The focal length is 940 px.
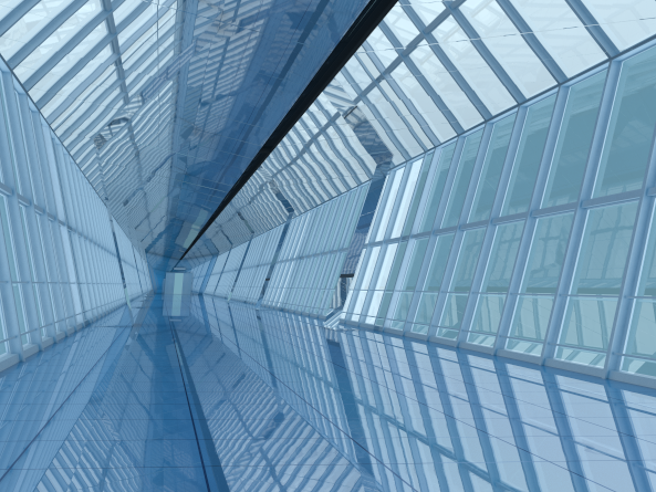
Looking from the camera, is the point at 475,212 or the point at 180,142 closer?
the point at 180,142

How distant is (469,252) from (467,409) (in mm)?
27273

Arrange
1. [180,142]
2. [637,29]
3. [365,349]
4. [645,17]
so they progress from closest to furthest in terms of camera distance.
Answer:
[645,17]
[637,29]
[365,349]
[180,142]

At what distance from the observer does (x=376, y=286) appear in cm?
2411

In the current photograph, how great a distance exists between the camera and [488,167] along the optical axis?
37.2 m

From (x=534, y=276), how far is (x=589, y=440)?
27.1m

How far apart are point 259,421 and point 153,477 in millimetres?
2187

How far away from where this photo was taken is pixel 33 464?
5.65 metres

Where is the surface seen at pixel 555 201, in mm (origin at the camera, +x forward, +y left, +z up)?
(34665, -8336, 1579)

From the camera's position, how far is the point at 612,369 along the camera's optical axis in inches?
464

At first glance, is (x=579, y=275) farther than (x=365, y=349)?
Yes

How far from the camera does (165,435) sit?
6789 millimetres

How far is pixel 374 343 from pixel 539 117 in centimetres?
2139

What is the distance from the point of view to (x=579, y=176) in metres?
35.4

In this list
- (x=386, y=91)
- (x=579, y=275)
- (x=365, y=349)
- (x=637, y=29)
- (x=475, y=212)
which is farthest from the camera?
(x=475, y=212)

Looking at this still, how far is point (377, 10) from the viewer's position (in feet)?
30.6

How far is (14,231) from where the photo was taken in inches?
573

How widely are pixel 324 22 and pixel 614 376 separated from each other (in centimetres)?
548

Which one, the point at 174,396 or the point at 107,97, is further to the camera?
the point at 107,97

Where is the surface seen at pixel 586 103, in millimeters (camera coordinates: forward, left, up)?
(37314, -10464, 5601)

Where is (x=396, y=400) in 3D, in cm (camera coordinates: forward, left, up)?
(904, -63, -133)

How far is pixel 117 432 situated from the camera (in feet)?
22.5

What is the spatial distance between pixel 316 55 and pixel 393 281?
30.4 metres
